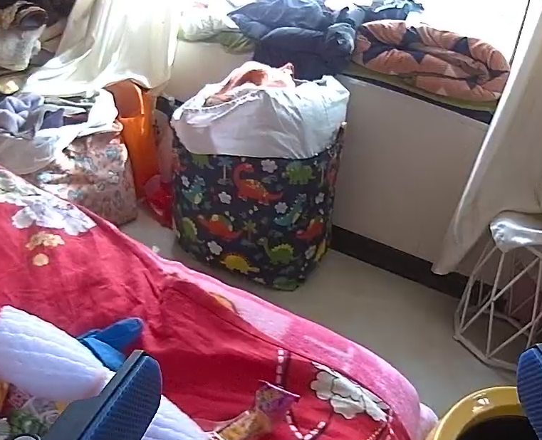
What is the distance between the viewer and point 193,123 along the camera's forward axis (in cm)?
115.7

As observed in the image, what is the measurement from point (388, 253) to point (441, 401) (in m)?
0.658

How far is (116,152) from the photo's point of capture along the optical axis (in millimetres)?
1452

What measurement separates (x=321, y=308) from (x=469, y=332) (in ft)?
1.625

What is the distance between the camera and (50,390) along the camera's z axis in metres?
0.211

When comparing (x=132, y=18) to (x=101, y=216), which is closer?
(x=101, y=216)

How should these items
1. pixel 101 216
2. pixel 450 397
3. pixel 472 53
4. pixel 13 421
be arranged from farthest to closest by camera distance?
pixel 101 216 → pixel 472 53 → pixel 450 397 → pixel 13 421

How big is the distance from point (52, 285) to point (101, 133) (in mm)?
1141

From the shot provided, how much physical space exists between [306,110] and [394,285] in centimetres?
72.0

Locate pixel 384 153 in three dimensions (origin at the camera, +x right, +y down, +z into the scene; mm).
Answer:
(387, -231, 1459)

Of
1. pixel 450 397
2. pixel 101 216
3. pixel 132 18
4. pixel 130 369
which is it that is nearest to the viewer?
pixel 130 369

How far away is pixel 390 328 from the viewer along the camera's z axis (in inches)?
50.79

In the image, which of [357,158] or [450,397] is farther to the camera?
[357,158]

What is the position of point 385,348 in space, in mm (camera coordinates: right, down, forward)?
(327, 373, 1203)

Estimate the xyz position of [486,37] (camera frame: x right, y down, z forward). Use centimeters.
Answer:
(73.1, -65.5, 130.9)

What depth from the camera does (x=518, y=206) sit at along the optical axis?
3.907ft

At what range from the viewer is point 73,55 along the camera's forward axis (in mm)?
1505

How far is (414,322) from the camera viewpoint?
1342 millimetres

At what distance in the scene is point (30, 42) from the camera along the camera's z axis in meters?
1.398

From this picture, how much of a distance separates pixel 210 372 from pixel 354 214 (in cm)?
130.7

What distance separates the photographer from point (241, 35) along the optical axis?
1.597 m

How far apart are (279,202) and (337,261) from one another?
1.579 feet

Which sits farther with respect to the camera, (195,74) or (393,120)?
(195,74)
